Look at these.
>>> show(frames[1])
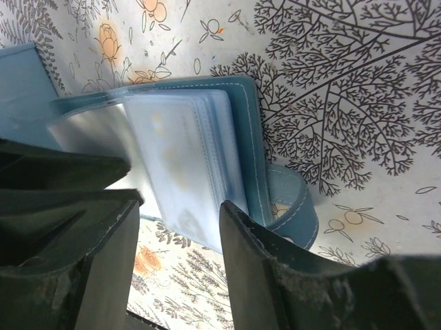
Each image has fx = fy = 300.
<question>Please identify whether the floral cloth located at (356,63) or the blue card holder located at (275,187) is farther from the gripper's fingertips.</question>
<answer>floral cloth</answer>
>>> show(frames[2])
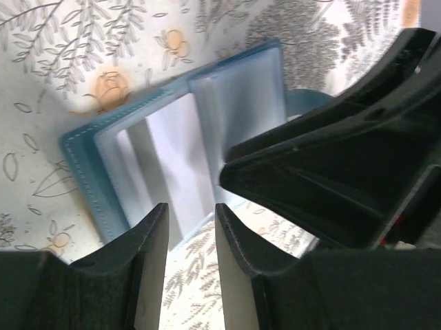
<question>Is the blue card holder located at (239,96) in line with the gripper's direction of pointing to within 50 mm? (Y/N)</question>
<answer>Y</answer>
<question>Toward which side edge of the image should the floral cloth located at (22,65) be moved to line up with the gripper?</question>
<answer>right</answer>
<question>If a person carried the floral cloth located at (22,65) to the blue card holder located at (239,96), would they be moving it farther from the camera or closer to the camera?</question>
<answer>farther</answer>
